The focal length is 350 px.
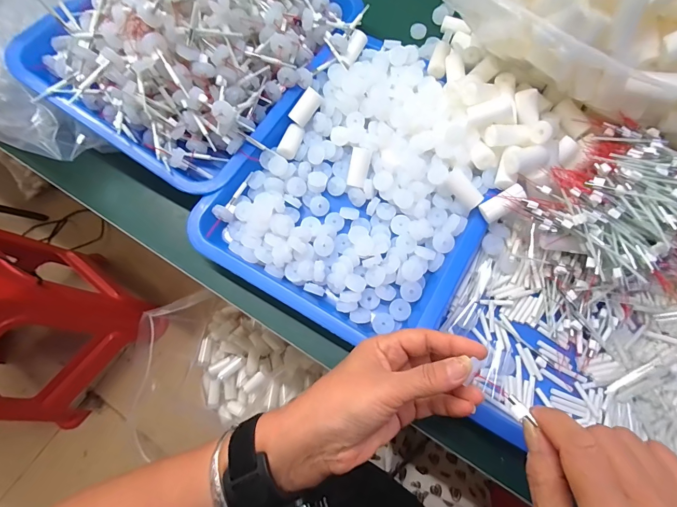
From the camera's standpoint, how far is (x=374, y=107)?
0.39 m

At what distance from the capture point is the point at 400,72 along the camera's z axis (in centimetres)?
39.5

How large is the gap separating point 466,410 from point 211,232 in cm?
27.7

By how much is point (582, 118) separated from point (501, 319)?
0.22m

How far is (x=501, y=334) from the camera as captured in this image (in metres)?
0.32

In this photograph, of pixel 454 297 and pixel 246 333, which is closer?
pixel 454 297

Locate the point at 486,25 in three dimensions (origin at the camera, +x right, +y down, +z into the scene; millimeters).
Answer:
(137, -210, 316)

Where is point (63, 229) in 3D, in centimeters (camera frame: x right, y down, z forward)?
(-94.7, -8.3, 126.7)

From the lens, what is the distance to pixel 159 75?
1.149 feet

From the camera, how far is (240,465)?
8.99 inches

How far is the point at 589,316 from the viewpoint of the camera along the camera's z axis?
0.31 metres

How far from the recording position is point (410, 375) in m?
0.23

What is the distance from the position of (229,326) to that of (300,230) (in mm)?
397

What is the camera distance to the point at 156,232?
405 mm

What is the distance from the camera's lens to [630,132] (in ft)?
1.01

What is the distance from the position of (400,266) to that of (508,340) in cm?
12.1

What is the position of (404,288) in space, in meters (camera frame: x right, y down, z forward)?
(0.064, 0.033, 0.332)

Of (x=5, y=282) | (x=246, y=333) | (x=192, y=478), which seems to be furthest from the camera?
(x=5, y=282)

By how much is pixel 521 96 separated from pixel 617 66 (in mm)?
76

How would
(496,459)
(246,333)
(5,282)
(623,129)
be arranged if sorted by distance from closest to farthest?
(496,459), (623,129), (246,333), (5,282)

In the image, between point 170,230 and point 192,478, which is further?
point 170,230

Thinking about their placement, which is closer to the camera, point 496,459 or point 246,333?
point 496,459

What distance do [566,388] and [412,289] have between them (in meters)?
0.16
